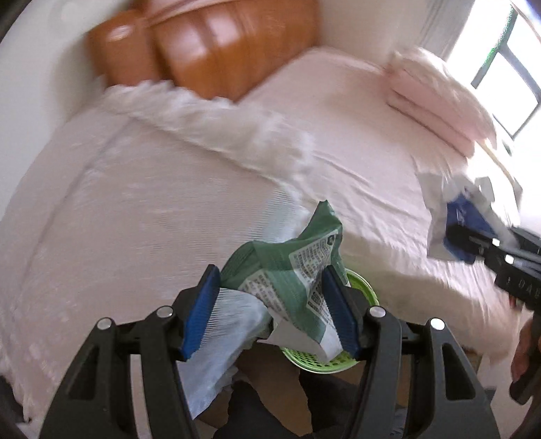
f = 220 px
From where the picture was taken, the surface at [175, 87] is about 47 cm away.
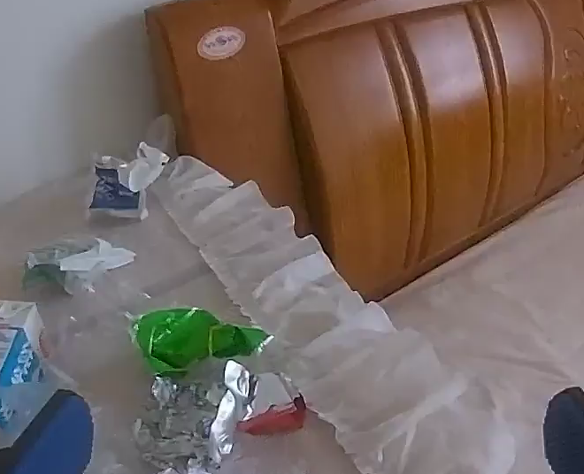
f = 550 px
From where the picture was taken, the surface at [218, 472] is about 34 cm away.
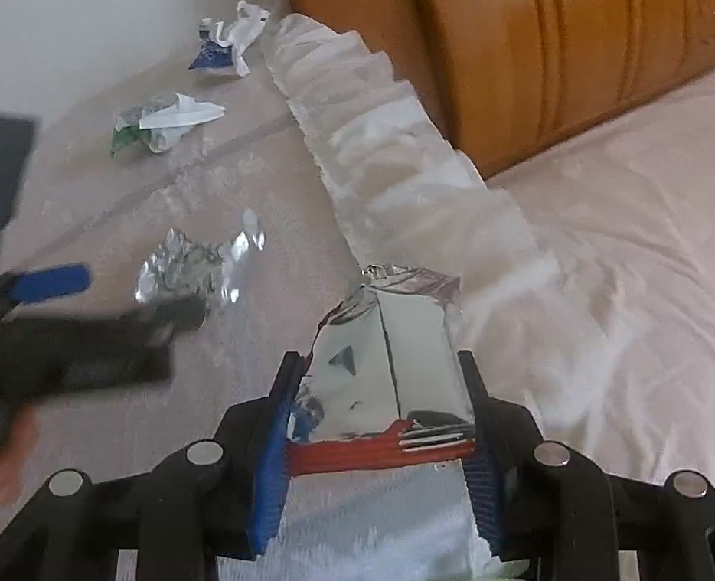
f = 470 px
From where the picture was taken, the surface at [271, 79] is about 42 cm away.
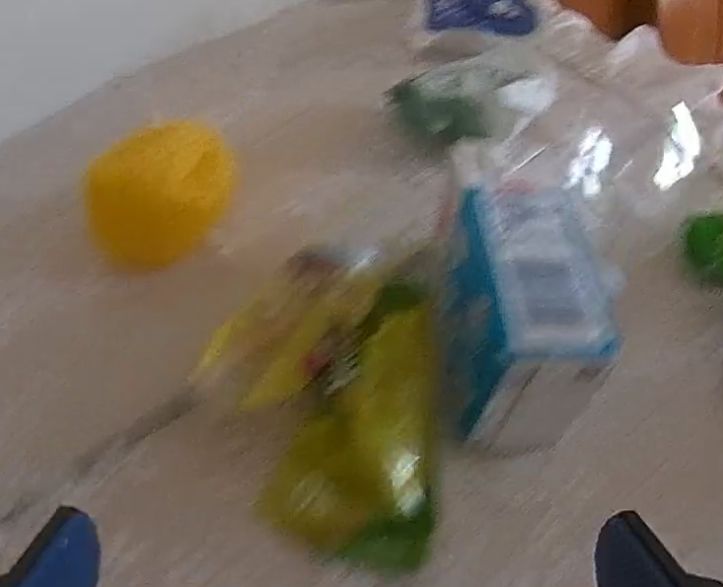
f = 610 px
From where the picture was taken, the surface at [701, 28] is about 55 cm away.
